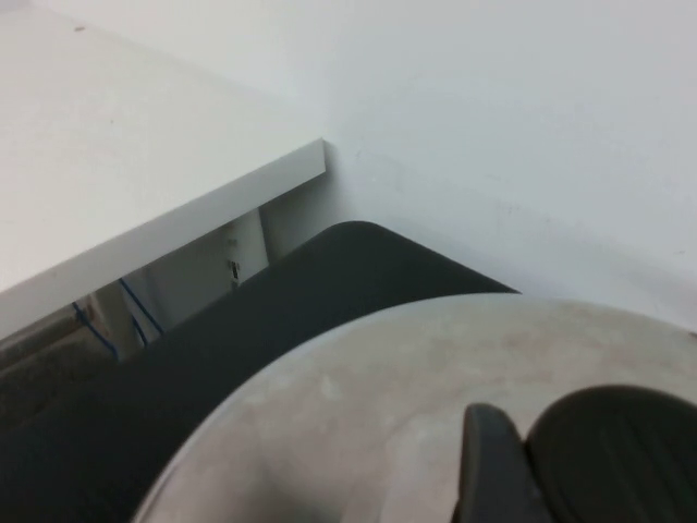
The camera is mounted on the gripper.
depth of the point at column 155, row 479	35 centimetres
range to the point at column 206, row 355	42 centimetres
farther target (the point at column 161, row 82, the point at column 505, row 220)	the point at column 161, row 82
